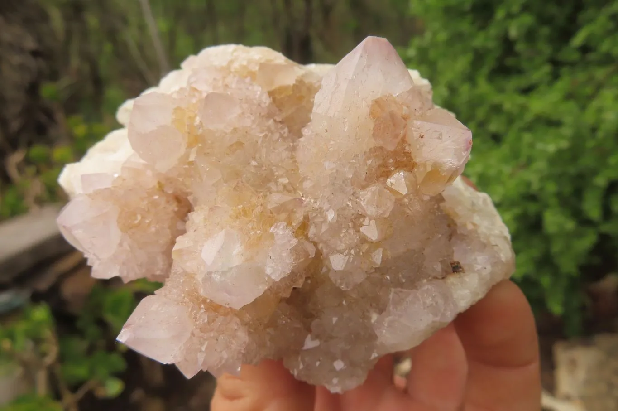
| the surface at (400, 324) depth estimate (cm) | 13 |
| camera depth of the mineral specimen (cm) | 12 |
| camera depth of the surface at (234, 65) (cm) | 13 |
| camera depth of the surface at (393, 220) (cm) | 12 |
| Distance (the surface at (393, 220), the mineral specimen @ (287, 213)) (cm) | 2 |
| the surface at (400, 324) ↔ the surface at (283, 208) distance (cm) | 3 |
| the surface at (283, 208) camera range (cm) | 12 |
